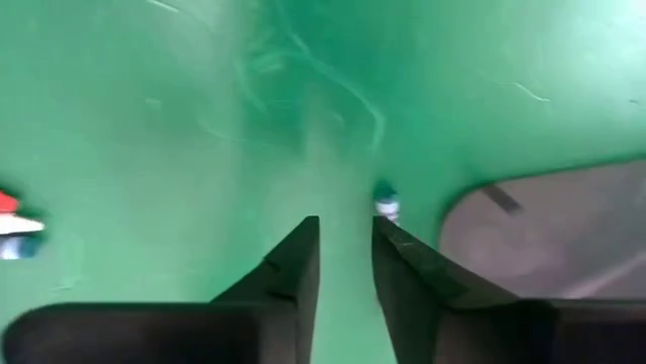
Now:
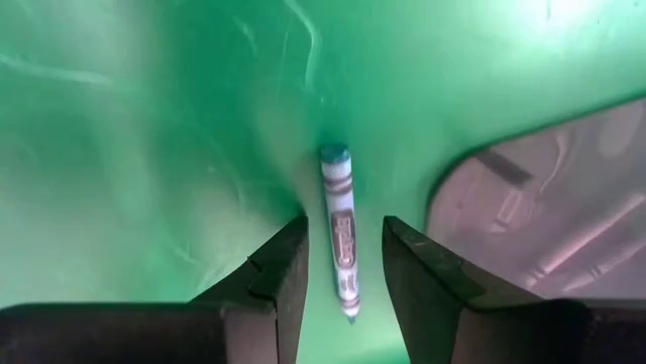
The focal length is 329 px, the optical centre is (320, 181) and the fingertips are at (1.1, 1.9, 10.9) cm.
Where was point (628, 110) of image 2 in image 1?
[622, 167]
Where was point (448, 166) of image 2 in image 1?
[459, 193]
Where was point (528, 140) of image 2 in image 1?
[528, 180]
